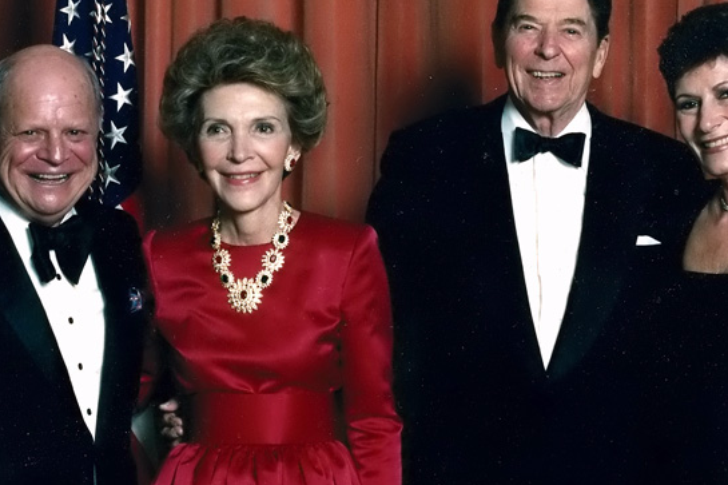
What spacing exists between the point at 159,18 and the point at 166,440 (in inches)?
62.6

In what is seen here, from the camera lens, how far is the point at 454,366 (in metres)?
2.84

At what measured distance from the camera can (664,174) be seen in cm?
290

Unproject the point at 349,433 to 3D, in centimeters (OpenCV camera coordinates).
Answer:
(-3, 41, 250)

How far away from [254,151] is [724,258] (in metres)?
1.07

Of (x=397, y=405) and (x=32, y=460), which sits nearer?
(x=32, y=460)

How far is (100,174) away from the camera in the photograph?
10.7ft

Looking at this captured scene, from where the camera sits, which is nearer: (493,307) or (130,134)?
(493,307)

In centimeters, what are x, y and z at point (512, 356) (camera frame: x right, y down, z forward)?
(35, 27, 276)

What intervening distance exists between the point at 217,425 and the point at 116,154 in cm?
114

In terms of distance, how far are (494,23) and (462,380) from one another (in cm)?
95

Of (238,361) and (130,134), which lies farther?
(130,134)

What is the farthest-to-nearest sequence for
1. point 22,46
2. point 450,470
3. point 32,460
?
1. point 22,46
2. point 450,470
3. point 32,460

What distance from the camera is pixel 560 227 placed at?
289cm

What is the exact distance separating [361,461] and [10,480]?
2.40ft

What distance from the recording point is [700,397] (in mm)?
2590

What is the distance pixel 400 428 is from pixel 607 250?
693 mm

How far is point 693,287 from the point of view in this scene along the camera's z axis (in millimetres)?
2595

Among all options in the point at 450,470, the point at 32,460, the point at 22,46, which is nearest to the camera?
the point at 32,460

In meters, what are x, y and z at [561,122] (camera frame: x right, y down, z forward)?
(0.51, -0.31, 2.96)

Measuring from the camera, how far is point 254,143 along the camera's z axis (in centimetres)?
245

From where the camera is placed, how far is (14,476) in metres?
2.41

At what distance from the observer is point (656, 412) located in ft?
8.97
